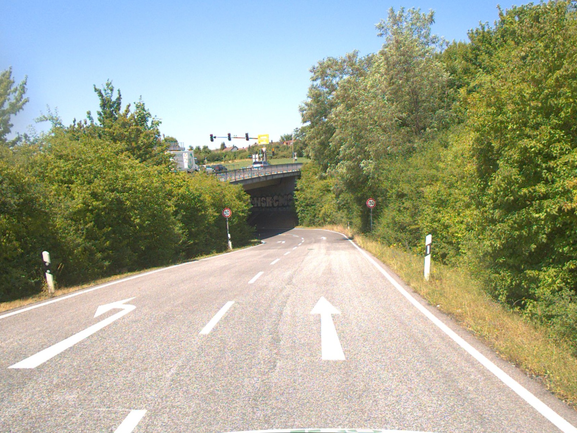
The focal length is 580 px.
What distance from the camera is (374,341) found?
7.20 metres

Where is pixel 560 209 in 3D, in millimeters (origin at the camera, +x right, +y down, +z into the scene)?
(3950, -94, 8340)

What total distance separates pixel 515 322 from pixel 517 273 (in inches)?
46.7

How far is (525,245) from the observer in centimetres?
918

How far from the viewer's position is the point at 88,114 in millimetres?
31504

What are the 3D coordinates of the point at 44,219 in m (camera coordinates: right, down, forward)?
(-5.70, 0.07, 13.80)

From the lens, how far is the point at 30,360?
256 inches

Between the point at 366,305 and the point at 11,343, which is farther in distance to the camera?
the point at 366,305

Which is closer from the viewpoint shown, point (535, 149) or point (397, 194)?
point (535, 149)

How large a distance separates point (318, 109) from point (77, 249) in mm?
23835

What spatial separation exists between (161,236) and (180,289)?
1150cm

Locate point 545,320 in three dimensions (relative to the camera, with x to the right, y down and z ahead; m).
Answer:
(3.59, 1.39, 8.04)

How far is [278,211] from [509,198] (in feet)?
234

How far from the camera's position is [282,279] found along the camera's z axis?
14.5m

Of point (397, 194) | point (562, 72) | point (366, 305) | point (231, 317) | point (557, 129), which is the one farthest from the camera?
point (397, 194)

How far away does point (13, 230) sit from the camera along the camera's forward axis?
13.1 m

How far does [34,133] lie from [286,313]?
12117 millimetres

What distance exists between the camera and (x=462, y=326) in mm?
8023

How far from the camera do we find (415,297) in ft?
36.1

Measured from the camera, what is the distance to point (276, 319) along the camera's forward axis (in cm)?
884

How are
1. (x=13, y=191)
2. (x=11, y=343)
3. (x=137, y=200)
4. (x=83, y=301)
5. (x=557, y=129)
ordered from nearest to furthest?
(x=11, y=343)
(x=557, y=129)
(x=83, y=301)
(x=13, y=191)
(x=137, y=200)

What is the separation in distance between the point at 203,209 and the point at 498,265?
78.7 ft

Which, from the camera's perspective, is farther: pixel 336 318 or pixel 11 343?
pixel 336 318
